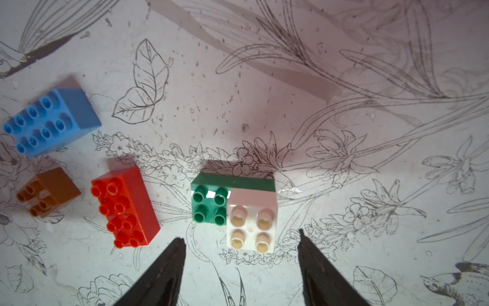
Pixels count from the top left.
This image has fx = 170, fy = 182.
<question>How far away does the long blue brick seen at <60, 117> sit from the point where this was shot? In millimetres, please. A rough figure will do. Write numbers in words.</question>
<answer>One hundred twenty-nine millimetres</answer>
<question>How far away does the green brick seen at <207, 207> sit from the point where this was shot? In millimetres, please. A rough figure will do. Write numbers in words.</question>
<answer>One hundred thirty-one millimetres</answer>
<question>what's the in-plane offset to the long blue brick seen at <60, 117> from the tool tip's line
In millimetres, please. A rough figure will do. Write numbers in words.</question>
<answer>Left by one hundred thirty-six millimetres; up by fifty millimetres</answer>
